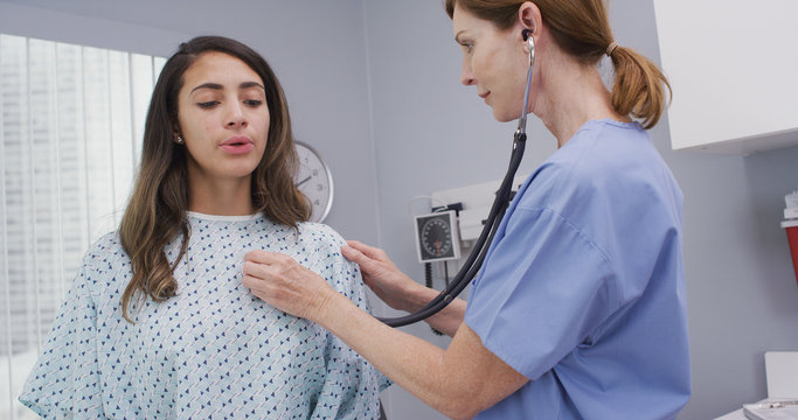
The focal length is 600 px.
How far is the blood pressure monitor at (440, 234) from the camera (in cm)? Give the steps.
Edges: (433, 212), (440, 261)
True size ≈ 18.9 cm
Size in the image = √((440 - 433)² + (261 - 212)²) = 49 px
Depth = focal length · true size / size in the image = 600 · 18.9 / 49 = 231.4 cm
